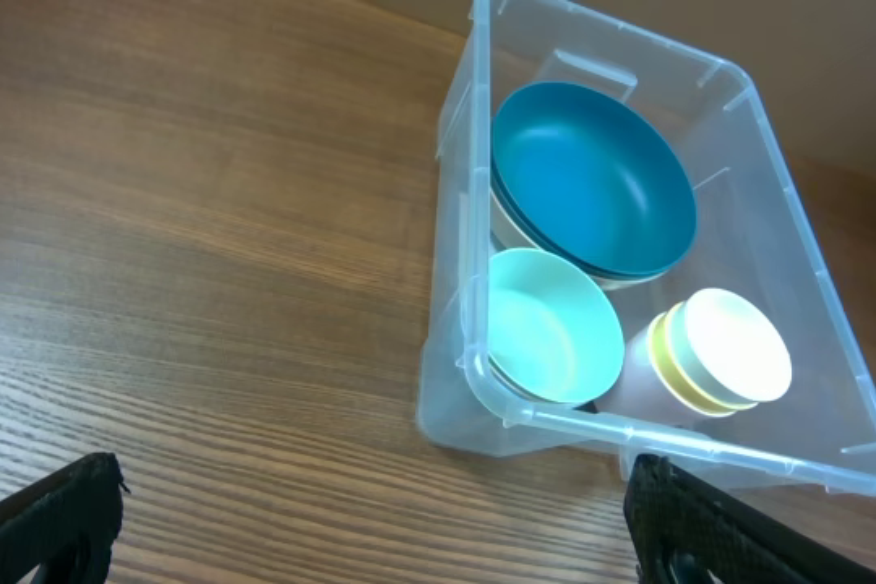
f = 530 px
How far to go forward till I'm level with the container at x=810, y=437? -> Approx. 199 millimeters
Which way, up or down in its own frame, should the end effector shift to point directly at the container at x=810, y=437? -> Down
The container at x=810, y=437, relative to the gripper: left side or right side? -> Right
